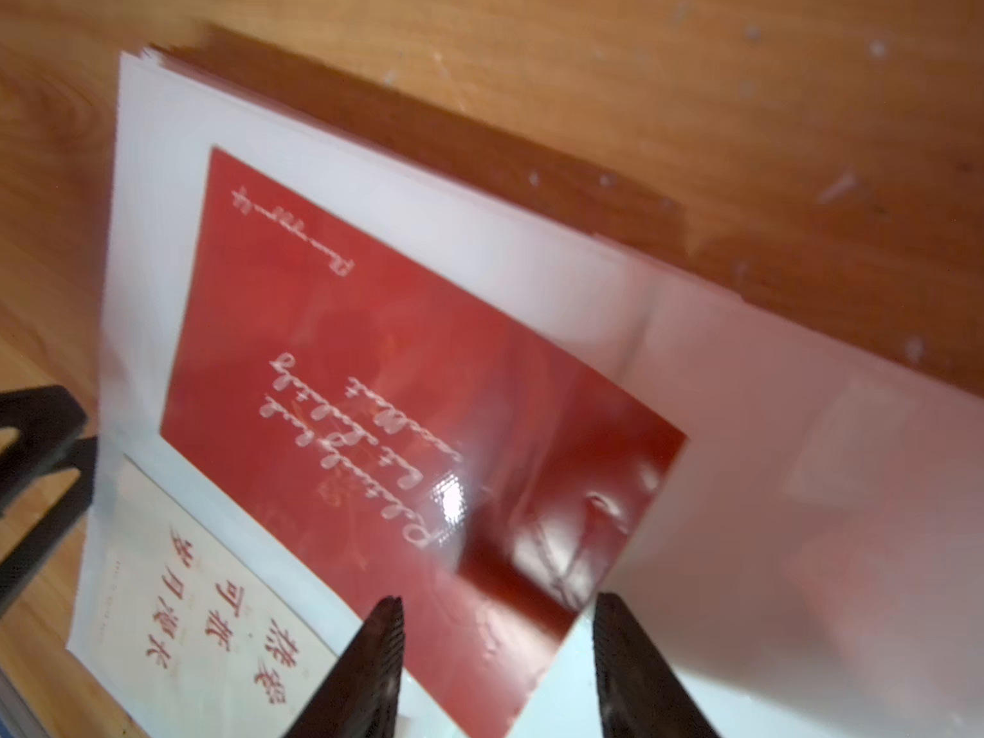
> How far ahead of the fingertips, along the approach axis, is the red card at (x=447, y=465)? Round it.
1 in from the fingertips.
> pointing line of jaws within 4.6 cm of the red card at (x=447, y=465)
yes
